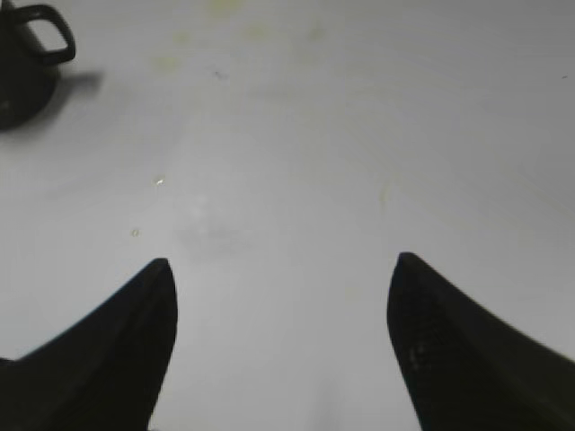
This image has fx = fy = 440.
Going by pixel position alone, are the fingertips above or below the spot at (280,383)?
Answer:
above
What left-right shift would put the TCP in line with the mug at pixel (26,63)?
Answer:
left: 20.0 cm
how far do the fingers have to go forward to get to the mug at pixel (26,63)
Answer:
around 27.2 cm
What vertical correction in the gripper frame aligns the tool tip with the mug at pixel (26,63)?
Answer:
up: 2.5 cm
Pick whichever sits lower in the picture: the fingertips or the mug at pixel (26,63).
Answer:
the fingertips
